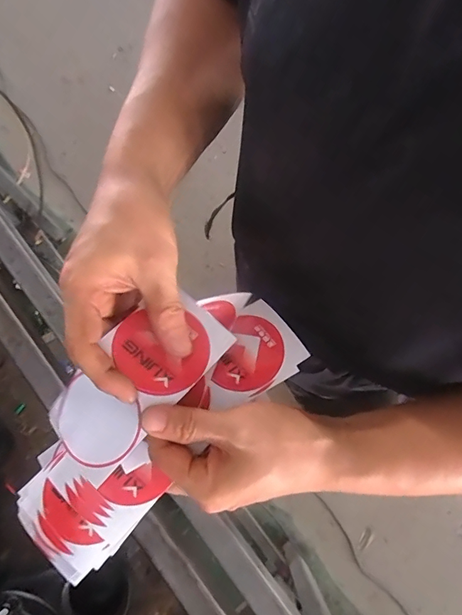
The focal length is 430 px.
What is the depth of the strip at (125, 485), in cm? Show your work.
Edge pixels: (27, 533), (262, 300)
Real span ≈ 24.7 cm
Span in pixels = √((262 - 27)² + (533 - 300)²) = 331 px
Distance from the camera = focal length × real span / span in pixels = 430 × 24.7 / 331 = 32.1 cm
